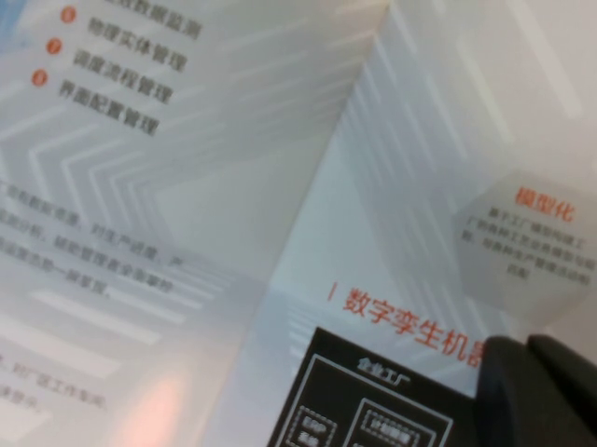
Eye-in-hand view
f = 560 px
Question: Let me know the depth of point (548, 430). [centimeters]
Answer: 8.3 centimeters

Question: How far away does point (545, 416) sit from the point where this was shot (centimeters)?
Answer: 8.7 centimeters

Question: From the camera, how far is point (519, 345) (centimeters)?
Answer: 11.7 centimeters

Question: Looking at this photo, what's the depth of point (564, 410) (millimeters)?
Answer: 88 millimeters

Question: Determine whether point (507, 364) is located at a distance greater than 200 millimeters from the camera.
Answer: no

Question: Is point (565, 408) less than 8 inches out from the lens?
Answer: yes

